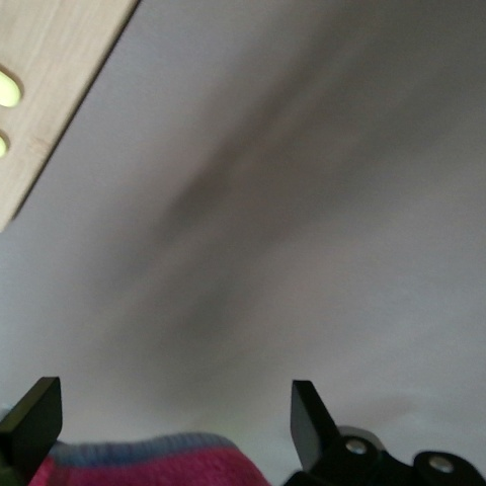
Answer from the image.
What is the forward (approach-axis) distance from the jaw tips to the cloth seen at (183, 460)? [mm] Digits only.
14
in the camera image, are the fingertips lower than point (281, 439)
No.
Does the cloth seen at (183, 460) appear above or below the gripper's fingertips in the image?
Below.
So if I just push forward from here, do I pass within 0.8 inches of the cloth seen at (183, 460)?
No.
